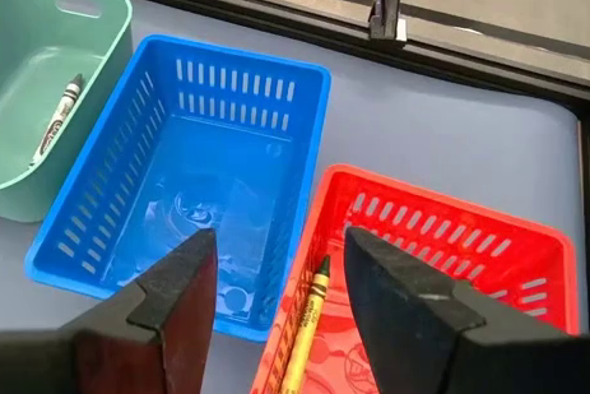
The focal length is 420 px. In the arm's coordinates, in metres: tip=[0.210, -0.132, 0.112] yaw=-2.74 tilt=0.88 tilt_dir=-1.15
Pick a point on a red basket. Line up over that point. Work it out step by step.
Red basket: pixel (503, 251)
Spot straight below the gripper: (276, 307)
Gap right in the picture ≈ 0.112 m
Gap up in the picture ≈ 0.031 m
Picture right, in the arm's axes = (cos(yaw), sin(yaw)) = (cos(-2.74), sin(-2.74)) = (-0.920, -0.391)
Picture up, in the arm's axes = (-sin(yaw), cos(yaw)) = (0.391, -0.920)
Move = gap right · picture right + gap up · picture up = 0.112 · (-0.920, -0.391) + 0.031 · (0.391, -0.920) = (-0.091, -0.072) m
Goal = tip + move = (0.210, -0.132) + (-0.091, -0.072) = (0.119, -0.204) m
Distance to move = √((-0.091)² + (-0.072)²) = 0.116 m
Already lined up (within 0.02 m)? 0.116 ≥ 0.02, so no
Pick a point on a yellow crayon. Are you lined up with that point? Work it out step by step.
Yellow crayon: pixel (291, 384)
Spot straight below the gripper: (276, 307)
Gap right in the picture ≈ 0.008 m
Gap up in the picture ≈ -0.025 m
Picture right, in the arm's axes = (cos(yaw), sin(yaw)) = (cos(-2.74), sin(-2.74)) = (-0.920, -0.391)
Picture up, in the arm's axes = (-sin(yaw), cos(yaw)) = (0.391, -0.920)
Move = gap right · picture right + gap up · picture up = 0.008 · (-0.920, -0.391) + (-0.025) · (0.391, -0.920) = (-0.017, 0.020) m
Goal = tip + move = (0.210, -0.132) + (-0.017, 0.020) = (0.193, -0.112) m
Distance to move = √((-0.017)² + 0.020²) = 0.026 m
Lined up (within 0.02 m)? 0.026 ≥ 0.02, so no
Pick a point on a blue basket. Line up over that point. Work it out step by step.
Blue basket: pixel (200, 152)
Spot straight below the gripper: (276, 307)
Gap right in the picture ≈ -0.043 m
Gap up in the picture ≈ 0.111 m
Picture right, in the arm's axes = (cos(yaw), sin(yaw)) = (cos(-2.74), sin(-2.74)) = (-0.920, -0.391)
Picture up, in the arm's axes = (-sin(yaw), cos(yaw)) = (0.391, -0.920)
Move = gap right · picture right + gap up · picture up = -0.043 · (-0.920, -0.391) + 0.111 · (0.391, -0.920) = (0.083, -0.085) m
Goal = tip + move = (0.210, -0.132) + (0.083, -0.085) = (0.293, -0.217) m
Distance to move = √(0.083² + (-0.085)²) = 0.119 m
Already lined up (within 0.02 m)? 0.119 ≥ 0.02, so no
